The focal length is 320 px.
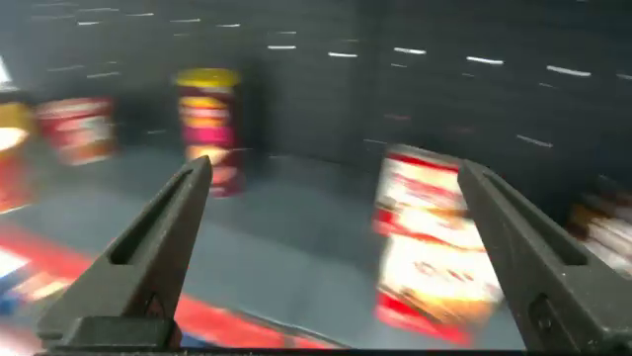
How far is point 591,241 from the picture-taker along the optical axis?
433mm

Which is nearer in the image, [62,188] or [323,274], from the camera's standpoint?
[323,274]

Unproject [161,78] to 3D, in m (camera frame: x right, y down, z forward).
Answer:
(-0.296, -0.189, 0.627)

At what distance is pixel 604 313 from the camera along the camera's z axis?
0.065 m

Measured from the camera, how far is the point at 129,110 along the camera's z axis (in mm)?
699

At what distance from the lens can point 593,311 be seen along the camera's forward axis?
0.065 metres

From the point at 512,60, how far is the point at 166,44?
56.2cm

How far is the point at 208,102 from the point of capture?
47.0 centimetres

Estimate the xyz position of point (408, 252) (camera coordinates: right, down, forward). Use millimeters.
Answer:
(105, 85, 360)

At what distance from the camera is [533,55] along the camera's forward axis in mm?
433

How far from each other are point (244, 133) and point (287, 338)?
1.290ft

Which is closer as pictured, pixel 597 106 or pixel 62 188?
pixel 597 106

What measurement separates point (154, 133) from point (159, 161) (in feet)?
0.341

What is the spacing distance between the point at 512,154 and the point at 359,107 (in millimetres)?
252

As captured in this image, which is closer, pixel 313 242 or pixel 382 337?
pixel 382 337

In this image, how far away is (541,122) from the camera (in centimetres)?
47.2

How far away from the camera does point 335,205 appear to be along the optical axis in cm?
55.9

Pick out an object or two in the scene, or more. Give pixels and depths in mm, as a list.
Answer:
- grey shelf [285, 257]: 465 mm
- pegboard [326, 89]: 540 mm
- chip can [207, 124]: 490 mm
